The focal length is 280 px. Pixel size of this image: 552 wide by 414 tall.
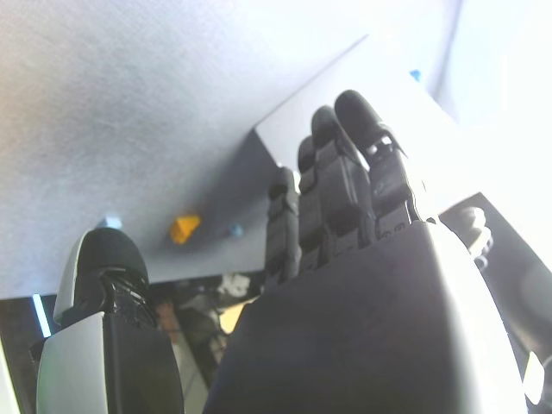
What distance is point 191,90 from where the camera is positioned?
0.22 m

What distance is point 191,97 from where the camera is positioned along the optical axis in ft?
0.73

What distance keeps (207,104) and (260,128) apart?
2.53 inches

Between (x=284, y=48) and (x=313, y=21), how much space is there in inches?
1.19

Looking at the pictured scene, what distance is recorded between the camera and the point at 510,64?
31.5 centimetres

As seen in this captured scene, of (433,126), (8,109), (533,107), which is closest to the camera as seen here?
(8,109)

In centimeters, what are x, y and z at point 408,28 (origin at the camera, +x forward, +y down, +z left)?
(29.4, -20.0, -11.8)

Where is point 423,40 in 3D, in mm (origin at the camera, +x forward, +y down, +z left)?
(326, -208, -149)

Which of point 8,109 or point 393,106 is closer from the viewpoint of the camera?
point 8,109

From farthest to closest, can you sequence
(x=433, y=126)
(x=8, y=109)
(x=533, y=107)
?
(x=533, y=107)
(x=433, y=126)
(x=8, y=109)

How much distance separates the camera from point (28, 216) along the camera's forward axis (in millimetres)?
237

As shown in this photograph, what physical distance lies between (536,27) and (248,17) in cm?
27.2

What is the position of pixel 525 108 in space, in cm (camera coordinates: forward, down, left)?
(34.3, -13.8, -28.3)

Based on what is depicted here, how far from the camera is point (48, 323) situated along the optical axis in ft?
1.74

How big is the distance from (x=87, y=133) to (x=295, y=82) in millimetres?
178

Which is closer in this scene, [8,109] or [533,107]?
[8,109]

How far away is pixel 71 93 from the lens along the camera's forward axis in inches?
6.80

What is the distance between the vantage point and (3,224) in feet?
0.75

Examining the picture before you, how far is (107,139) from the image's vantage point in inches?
8.46

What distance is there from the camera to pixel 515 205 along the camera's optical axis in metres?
0.48

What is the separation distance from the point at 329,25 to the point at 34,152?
0.24 m

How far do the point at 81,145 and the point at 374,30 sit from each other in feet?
0.89
